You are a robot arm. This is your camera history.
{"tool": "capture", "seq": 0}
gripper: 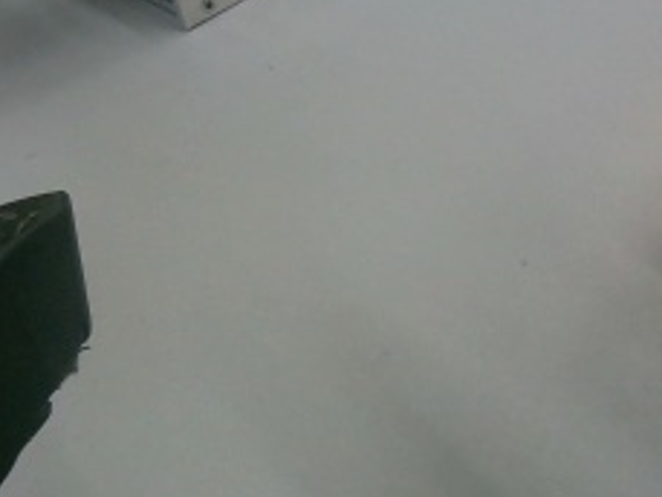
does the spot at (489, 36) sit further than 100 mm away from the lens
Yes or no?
yes
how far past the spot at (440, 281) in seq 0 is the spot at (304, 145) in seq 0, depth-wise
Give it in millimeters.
Close to 53 mm.
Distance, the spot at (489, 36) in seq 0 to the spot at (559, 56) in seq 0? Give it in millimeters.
Close to 34 mm.
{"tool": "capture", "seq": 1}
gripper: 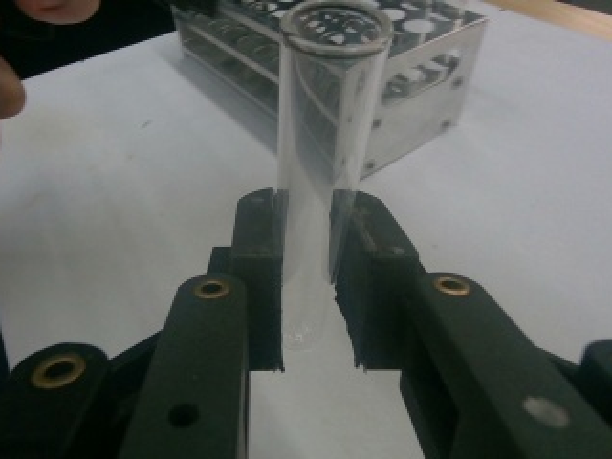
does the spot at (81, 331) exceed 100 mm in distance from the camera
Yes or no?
yes
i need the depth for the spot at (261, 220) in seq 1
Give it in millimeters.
Close to 89 mm.
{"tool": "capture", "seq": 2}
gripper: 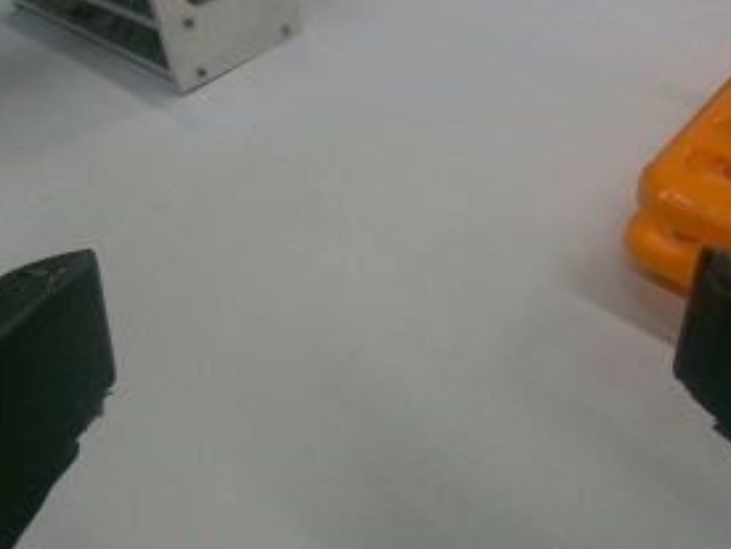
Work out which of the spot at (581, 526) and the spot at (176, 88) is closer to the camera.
the spot at (581, 526)
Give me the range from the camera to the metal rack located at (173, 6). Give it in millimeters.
Roughly 314 mm from the viewpoint.
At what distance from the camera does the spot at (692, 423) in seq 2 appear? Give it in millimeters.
That's 182 mm.
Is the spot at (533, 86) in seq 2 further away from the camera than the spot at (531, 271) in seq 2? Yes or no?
yes
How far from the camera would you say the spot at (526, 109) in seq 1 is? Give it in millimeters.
Roughly 310 mm from the viewpoint.
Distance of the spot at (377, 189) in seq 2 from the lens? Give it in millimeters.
I'd say 271 mm.
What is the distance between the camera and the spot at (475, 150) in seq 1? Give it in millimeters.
282 mm.
